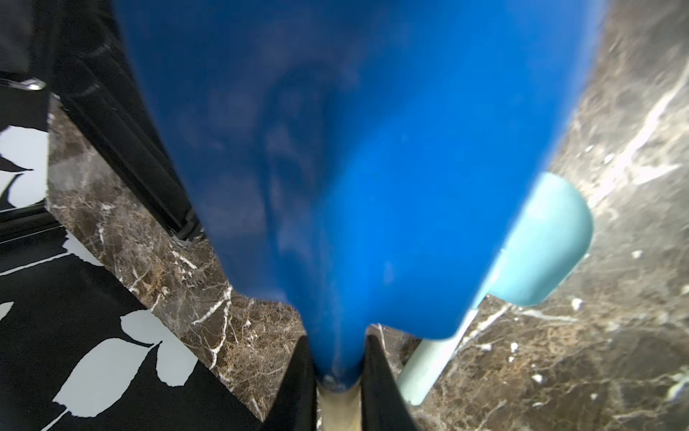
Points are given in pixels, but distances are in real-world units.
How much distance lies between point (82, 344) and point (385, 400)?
47.0 centimetres

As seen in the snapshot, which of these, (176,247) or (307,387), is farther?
(176,247)

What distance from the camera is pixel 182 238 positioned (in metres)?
0.237

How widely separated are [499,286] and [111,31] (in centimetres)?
38.8

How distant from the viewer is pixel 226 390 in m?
0.385

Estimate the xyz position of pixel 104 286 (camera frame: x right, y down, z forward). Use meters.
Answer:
(-0.380, 0.118, 0.391)

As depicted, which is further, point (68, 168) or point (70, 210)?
point (70, 210)

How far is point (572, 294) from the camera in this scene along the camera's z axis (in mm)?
170

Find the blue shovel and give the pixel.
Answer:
[372, 168]

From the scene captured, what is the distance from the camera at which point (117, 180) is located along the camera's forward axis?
0.300 m

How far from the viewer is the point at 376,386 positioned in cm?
6.7

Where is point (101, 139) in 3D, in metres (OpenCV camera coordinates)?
(-0.242, -0.066, 0.246)

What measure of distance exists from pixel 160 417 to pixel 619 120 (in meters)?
0.539

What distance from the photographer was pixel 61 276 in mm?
370

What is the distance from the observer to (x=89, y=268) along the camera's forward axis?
1.305 feet

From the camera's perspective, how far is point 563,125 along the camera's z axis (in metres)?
0.147

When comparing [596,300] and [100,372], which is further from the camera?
[100,372]

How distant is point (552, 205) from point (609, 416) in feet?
0.555
